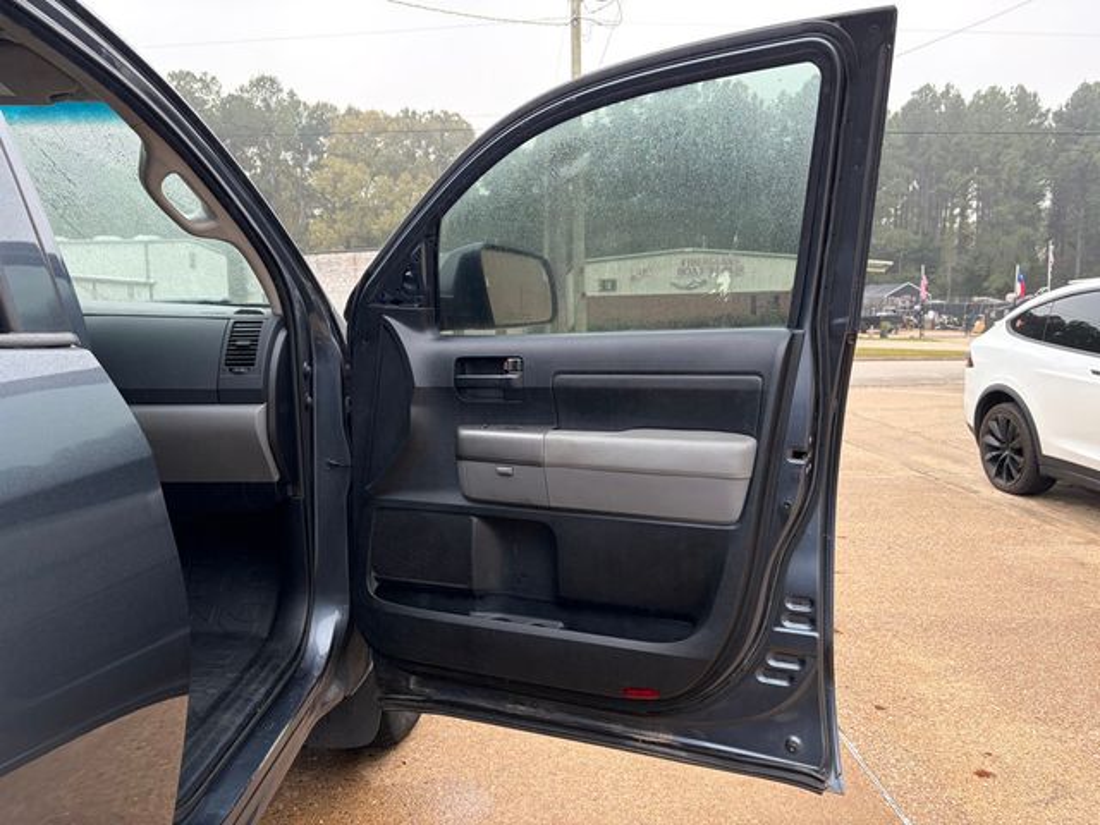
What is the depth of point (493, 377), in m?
1.580
